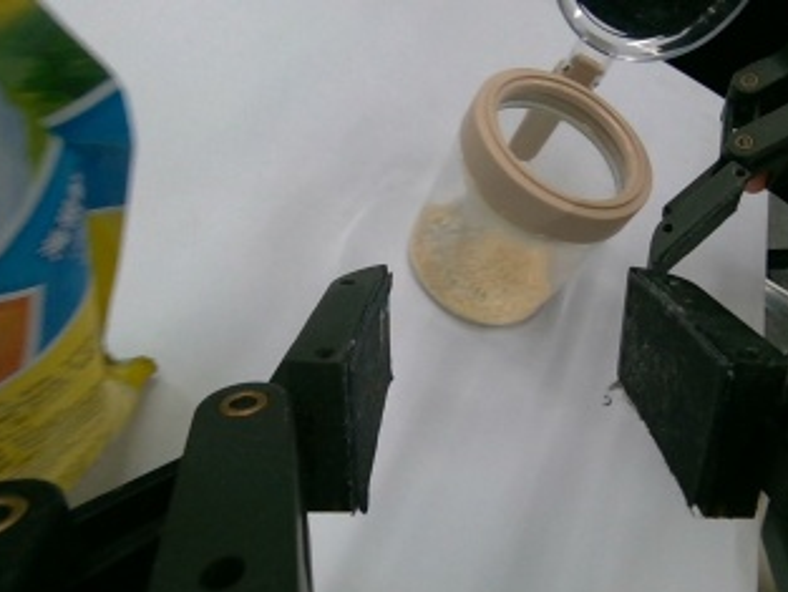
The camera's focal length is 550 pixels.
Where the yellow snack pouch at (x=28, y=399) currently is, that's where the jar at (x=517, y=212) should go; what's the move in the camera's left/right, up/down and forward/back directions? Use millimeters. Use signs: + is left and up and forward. 113, -53, -89
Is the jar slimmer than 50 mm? no
